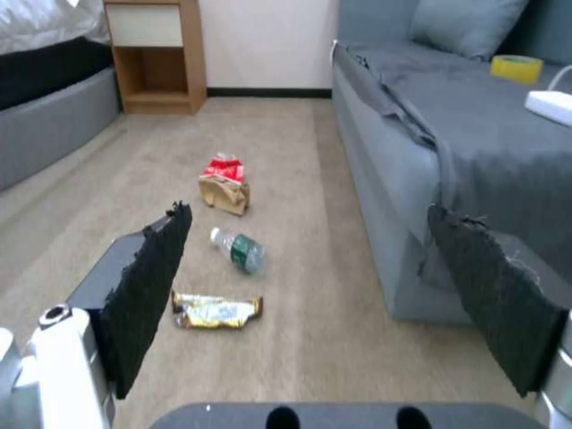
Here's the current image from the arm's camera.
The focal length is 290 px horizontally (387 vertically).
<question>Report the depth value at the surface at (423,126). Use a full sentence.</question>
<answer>Measured from the camera, the surface at (423,126) is 0.521 meters away.</answer>
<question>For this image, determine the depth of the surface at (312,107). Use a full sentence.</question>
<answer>Measured from the camera, the surface at (312,107) is 1.769 meters away.</answer>
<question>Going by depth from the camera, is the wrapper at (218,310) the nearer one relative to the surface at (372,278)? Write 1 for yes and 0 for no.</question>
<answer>1</answer>
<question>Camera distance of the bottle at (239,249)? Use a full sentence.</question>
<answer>In camera coordinates, the bottle at (239,249) has a depth of 0.721 meters.</answer>
